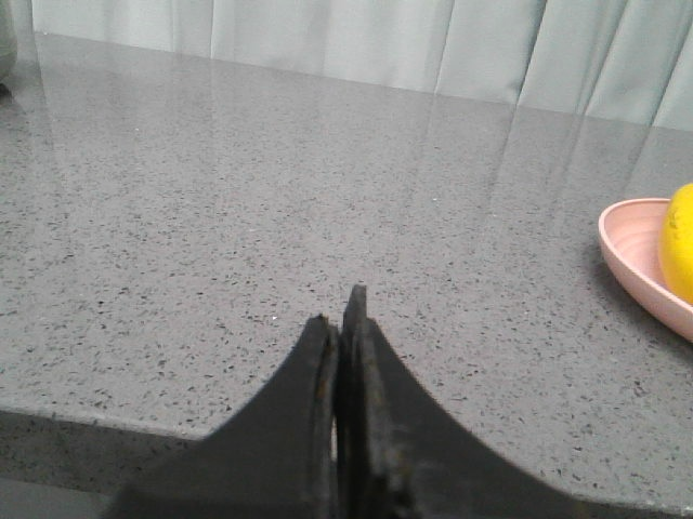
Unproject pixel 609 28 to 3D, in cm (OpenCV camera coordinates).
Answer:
(34.3, -27.1, 70.2)

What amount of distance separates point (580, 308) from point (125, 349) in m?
0.23

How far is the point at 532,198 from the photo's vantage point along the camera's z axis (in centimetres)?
42.9

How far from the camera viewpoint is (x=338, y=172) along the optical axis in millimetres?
424

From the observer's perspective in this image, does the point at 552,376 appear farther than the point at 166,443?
Yes

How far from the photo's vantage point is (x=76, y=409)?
0.611ft

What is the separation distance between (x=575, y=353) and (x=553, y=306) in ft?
0.13

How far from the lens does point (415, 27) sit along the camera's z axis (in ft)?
2.37

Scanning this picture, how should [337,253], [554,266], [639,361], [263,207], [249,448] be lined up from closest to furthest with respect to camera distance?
[249,448] < [639,361] < [337,253] < [554,266] < [263,207]

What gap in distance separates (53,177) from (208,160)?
0.348 ft

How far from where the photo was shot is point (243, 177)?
0.39 m

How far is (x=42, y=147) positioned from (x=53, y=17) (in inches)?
18.73

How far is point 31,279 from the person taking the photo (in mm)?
248

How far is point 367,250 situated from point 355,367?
0.21 m

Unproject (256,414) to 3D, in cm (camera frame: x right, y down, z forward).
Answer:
(-1.3, 2.6, 7.7)

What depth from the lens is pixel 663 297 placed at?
0.26m

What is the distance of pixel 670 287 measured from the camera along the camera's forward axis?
297mm

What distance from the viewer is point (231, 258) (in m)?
0.29

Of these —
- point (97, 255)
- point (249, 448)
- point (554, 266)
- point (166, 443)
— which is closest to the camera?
point (249, 448)

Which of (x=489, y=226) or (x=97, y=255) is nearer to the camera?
(x=97, y=255)

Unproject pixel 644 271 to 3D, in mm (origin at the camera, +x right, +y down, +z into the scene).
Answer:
(183, 22, 329)

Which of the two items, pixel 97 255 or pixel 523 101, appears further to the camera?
pixel 523 101

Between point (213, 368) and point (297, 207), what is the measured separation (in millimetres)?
163
